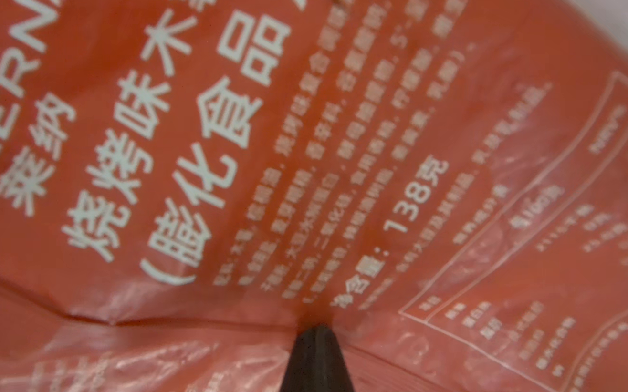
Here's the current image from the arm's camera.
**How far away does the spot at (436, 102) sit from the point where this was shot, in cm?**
That's 7.5 centimeters.

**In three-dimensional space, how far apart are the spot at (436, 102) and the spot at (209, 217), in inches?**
Roughly 2.4 inches in a straight line.

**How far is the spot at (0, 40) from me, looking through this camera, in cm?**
The camera is 6.2 centimeters from the spot at (0, 40).

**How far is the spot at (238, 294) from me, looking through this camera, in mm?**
Maybe 91 millimeters.

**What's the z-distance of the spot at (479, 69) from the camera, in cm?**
Roughly 7.3 centimeters.

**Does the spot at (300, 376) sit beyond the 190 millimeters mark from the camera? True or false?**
false

